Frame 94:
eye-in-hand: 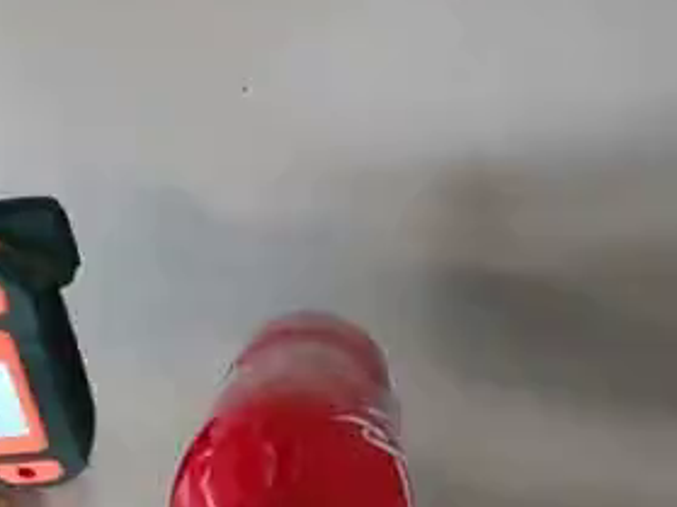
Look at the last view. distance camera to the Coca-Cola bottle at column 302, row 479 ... 173 mm
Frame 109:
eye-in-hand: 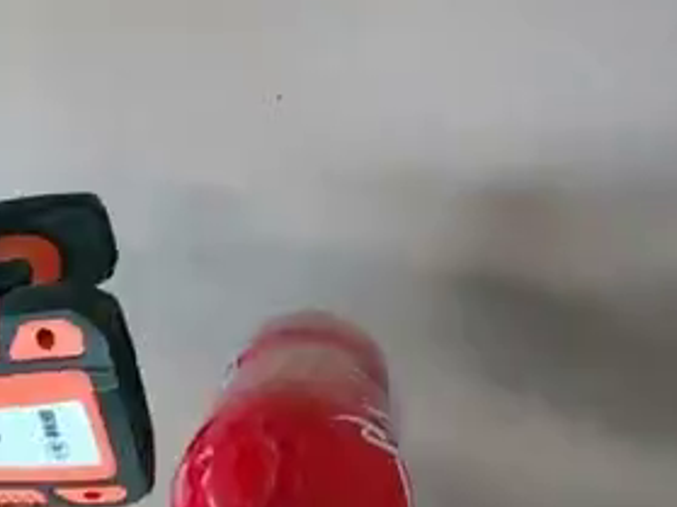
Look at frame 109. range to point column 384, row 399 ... 225 mm
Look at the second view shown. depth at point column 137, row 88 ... 647 mm
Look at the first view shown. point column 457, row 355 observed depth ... 466 mm
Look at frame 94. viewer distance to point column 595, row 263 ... 406 mm
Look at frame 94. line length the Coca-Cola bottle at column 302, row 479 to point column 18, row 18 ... 614 mm
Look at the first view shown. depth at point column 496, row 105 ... 428 mm
